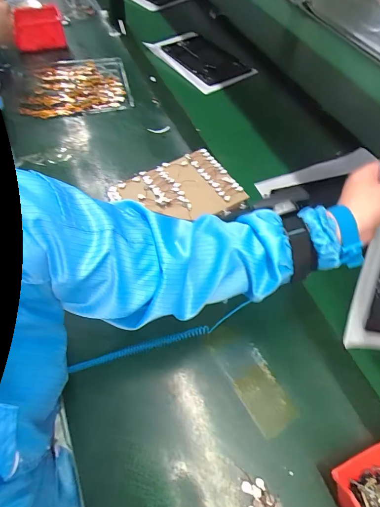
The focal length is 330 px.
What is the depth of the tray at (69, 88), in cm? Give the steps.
Edges: (19, 101), (129, 87)
Physical span ≈ 27.5 cm
Span in the image = √((129 − 19)² + (101 − 87)²) = 111 px
Depth = focal length × physical span ÷ span in the image = 330 × 27.5 ÷ 111 = 81.8 cm
